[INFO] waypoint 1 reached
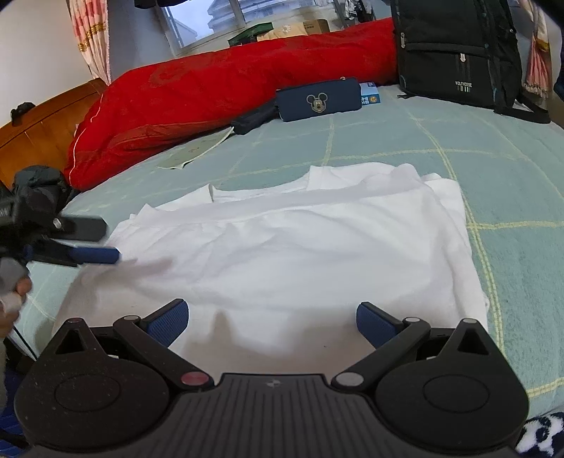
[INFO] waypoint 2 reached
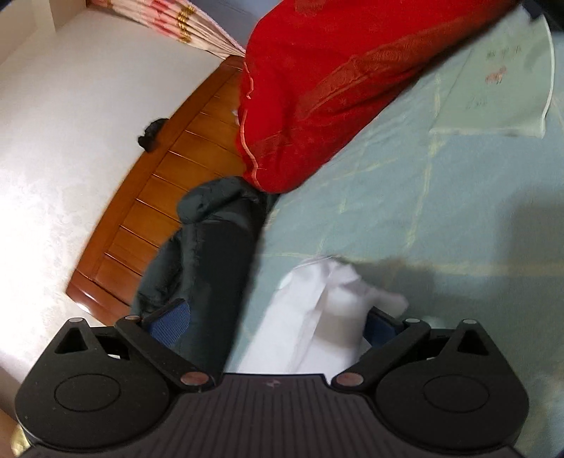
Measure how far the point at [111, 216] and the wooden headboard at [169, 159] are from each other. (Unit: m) The wooden headboard at [169, 159] lies at a distance from the point at [111, 216] of about 0.342 meters.
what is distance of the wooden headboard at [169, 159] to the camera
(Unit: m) The distance between the lens and the wooden headboard at [169, 159] is 1.011 meters.
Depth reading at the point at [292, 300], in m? Along the camera's viewing axis, the point at [292, 300] is 0.276 meters out.
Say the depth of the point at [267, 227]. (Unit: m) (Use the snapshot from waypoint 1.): Seen from the camera, the point at [267, 227] lies at a depth of 0.238 meters.
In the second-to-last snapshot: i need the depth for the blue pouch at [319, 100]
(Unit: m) The distance from the camera to the blue pouch at [319, 100] is 0.535 meters.
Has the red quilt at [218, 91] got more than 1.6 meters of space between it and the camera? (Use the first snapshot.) No.
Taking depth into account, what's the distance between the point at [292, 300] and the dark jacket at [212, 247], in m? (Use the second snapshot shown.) The real-world distance between the point at [292, 300] and the dark jacket at [212, 247] is approximately 0.326 meters.
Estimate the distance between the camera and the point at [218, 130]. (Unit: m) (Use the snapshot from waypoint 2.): Seen from the camera, the point at [218, 130] lies at a depth of 1.084 meters.
